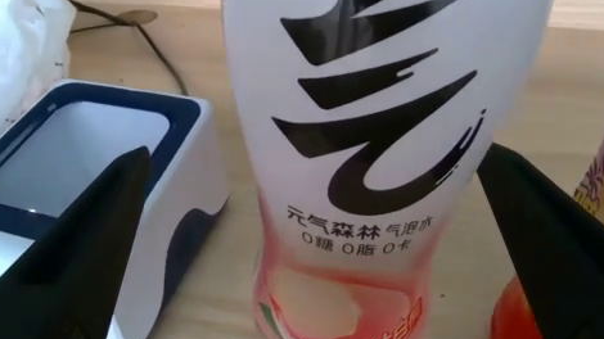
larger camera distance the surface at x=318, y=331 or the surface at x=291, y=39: the surface at x=318, y=331
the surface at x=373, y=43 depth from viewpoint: 7 cm
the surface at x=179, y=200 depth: 19 cm
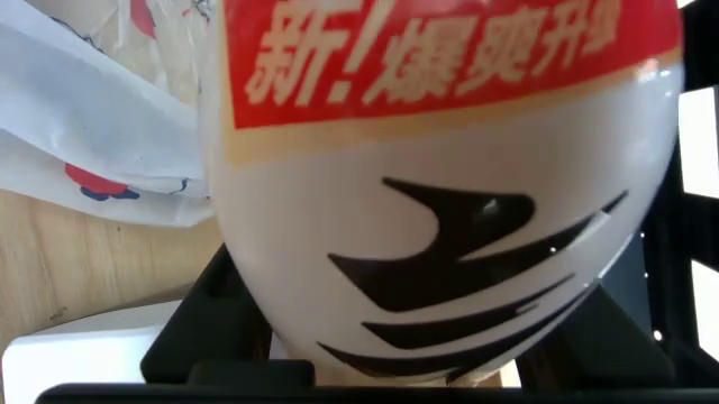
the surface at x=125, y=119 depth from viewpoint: 13 cm
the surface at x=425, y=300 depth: 6 cm
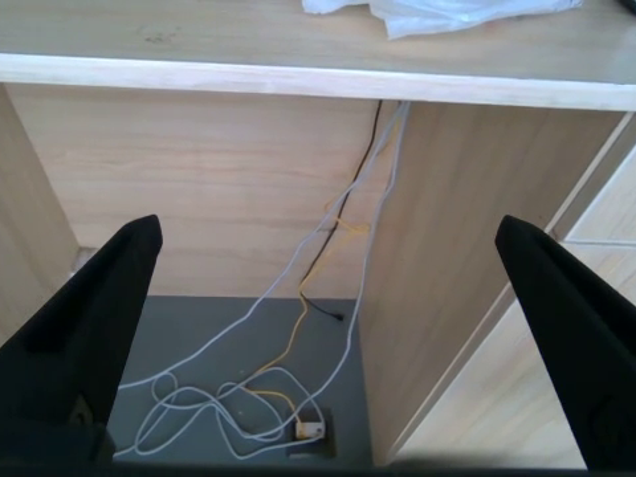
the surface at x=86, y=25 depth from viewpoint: 28 cm
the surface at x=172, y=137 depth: 87 cm
